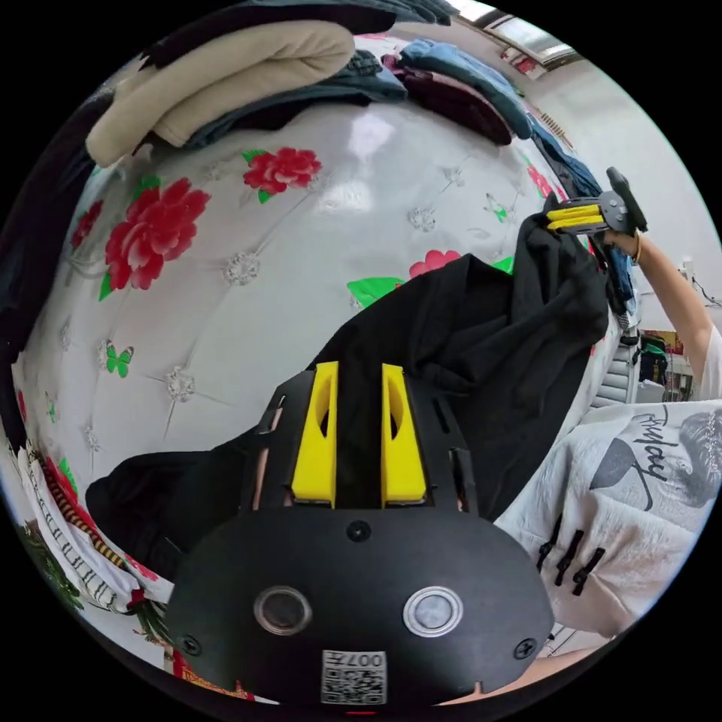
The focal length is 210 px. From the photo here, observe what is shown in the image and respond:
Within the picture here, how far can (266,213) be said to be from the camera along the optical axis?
0.459 feet

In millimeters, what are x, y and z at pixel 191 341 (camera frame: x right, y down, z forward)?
(-134, -20, 133)

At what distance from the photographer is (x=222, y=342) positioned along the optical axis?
140 mm

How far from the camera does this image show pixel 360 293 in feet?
0.540

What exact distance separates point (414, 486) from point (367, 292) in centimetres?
14.4

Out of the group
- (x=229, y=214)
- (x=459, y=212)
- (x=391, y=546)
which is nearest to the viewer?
(x=391, y=546)

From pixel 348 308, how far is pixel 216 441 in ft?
0.500

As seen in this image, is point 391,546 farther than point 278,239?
No

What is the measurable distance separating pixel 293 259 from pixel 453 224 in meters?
0.169

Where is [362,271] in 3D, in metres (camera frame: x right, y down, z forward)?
(0.000, -0.079, 0.164)

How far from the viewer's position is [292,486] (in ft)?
0.202

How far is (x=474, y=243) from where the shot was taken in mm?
193

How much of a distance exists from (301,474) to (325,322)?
0.118 m

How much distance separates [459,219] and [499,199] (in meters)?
0.113

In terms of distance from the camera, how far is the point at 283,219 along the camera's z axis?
0.473ft

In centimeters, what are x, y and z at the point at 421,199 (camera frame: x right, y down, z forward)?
(6.1, -17.3, 17.4)

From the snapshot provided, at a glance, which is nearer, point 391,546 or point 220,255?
point 391,546

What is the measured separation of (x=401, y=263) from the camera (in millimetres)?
172

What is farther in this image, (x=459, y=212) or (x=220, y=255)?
(x=459, y=212)

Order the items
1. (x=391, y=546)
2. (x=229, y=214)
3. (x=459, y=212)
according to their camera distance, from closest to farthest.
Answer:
(x=391, y=546), (x=229, y=214), (x=459, y=212)

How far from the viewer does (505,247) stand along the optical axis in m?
0.208

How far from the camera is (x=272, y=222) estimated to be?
142 millimetres

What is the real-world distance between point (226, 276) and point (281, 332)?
6.5 centimetres
